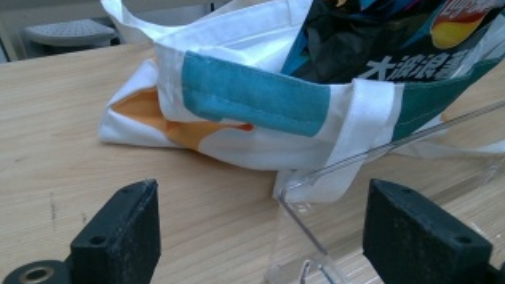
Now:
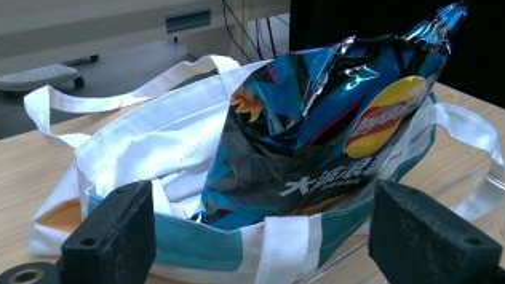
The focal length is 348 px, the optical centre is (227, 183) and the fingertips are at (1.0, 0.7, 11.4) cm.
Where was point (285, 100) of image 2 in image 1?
out of view
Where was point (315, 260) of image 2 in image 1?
[389, 137]
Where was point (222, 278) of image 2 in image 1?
[291, 159]
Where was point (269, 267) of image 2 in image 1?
[356, 118]
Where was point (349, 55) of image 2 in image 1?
out of view
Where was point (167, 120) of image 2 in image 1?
[232, 37]
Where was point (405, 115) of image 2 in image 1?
[490, 11]
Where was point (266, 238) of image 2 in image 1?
[353, 96]
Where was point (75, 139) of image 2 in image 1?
[153, 33]
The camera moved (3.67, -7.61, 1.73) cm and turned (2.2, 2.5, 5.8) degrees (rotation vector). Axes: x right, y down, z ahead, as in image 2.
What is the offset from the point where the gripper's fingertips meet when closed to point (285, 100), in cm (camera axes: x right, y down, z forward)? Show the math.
Same point in image 1: out of view, so can't triangulate
Depth ≈ 17.9 cm
Right of the camera = (x - centre x) · depth / focal length = (285 - 227) · 17.9 / 348 = 3.0 cm
Down from the camera = (y - centre y) · depth / focal length = (100 - 183) · 17.9 / 348 = -4.3 cm
From the fingertips = (right, down, depth) - fingertips = (3.0, -4.3, 17.9) - (1.0, 0.7, 11.4) = (2.0, -5.0, 6.5) cm
Between the fingers? no
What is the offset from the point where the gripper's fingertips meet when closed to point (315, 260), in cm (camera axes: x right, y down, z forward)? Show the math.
Same point in image 1: (389, 137)
Lens distortion: small
Corrected for the turn = (389, 137) rotated by (-2.2, -2.5, -5.8) degrees = (365, 136)
Shift in y = 136 - 260 = -124 px
Pixels from centre = 136 - 183 = -47 px
Depth = (focal length · move down - pixels from centre · move ahead) / shift = (348 · (-7.61) - (-47) · 1.73) / (-124) = (-2648.28 - (-81.31)) / (-124) = -2566.97 / (-124) = 20.7 cm
Right of the camera = (x - centre x) · depth / focal length = (315 - 227) · 20.7 / 348 = 5.2 cm
Down from the camera = (y - centre y) · depth / focal length = (260 - 183) · 20.7 / 348 = 4.6 cm
From the fingertips = (right, down, depth) - fingertips = (5.2, 4.6, 20.7) - (1.0, 0.7, 11.4) = (4.2, 3.9, 9.3) cm
Between the fingers? no
